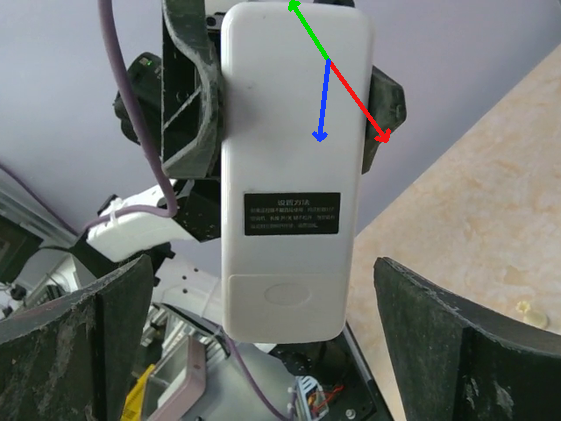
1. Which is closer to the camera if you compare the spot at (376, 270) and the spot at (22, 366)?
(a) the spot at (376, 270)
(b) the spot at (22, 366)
(b)
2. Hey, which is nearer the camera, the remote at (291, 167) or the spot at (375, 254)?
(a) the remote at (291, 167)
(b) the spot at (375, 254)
(a)
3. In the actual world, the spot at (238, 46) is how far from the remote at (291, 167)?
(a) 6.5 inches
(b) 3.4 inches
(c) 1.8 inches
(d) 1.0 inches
(c)
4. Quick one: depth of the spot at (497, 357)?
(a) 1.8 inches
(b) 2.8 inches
(b)
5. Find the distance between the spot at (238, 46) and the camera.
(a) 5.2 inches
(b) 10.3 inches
(a)
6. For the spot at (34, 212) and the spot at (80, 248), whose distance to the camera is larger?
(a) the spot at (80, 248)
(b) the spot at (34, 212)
(b)
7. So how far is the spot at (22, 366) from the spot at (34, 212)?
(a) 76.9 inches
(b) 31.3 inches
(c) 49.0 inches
(b)
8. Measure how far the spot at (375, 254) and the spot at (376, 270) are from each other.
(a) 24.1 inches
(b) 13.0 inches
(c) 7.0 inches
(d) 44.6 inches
(a)
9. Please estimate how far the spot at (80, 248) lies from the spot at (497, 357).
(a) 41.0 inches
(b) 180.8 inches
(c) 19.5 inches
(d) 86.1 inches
(c)
